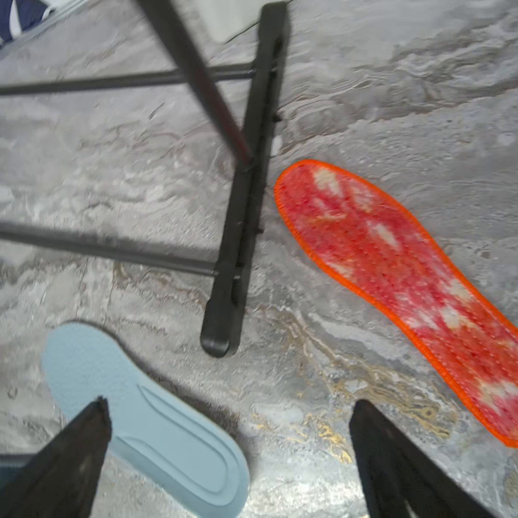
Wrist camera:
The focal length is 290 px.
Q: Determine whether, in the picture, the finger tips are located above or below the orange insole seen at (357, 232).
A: below
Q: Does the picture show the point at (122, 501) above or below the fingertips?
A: below
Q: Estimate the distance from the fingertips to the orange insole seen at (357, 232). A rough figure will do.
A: 19 centimeters
